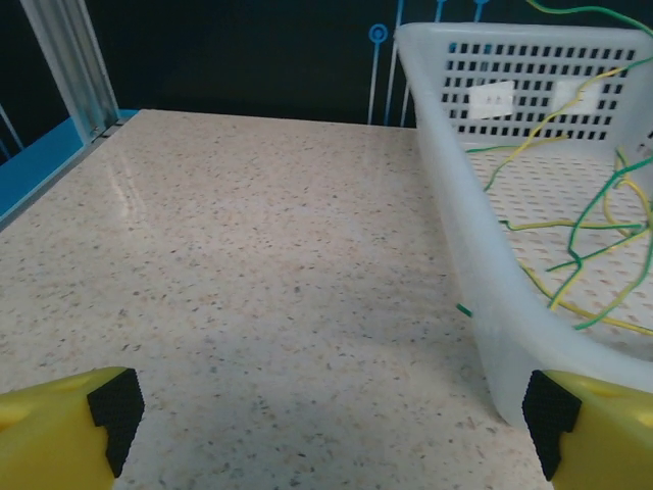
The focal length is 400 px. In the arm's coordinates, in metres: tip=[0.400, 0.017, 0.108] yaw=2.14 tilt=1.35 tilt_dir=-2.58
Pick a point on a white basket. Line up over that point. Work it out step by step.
White basket: at (459, 205)
Spot straight below the gripper: below the image
Gap right in the image ≈ 0.044 m
Gap up in the image ≈ 0.067 m
Image right, in the arm's axes = (cos(yaw), sin(yaw)) = (cos(2.14), sin(2.14)) = (-0.539, 0.842)
Image up, in the arm's axes = (-sin(yaw), cos(yaw)) = (-0.842, -0.539)
Move = gap right × image right + gap up × image up = 0.044 × (-0.539, 0.842) + 0.067 × (-0.842, -0.539) = (-0.080, 0.001) m
Target = tip + move = (0.400, 0.017) + (-0.080, 0.001) = (0.320, 0.018) m
Length of the move = √((-0.080)² + 0.001²) = 0.080 m
Lined up already (within 0.02 m)? 0.080 ≥ 0.02, so no
